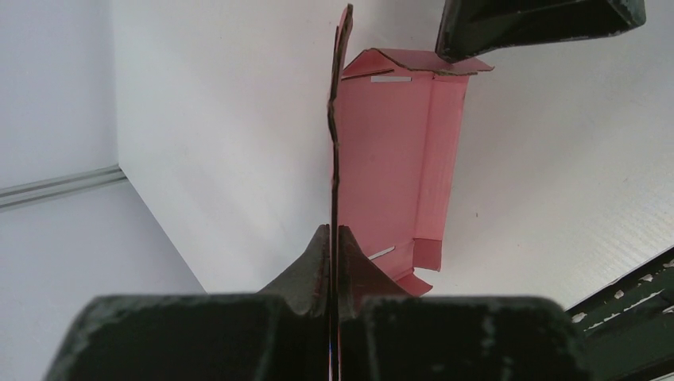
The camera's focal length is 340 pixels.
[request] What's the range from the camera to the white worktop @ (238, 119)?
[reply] 405 mm.
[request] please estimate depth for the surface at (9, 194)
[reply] 654 mm.
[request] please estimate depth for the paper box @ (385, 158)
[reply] 209 mm.
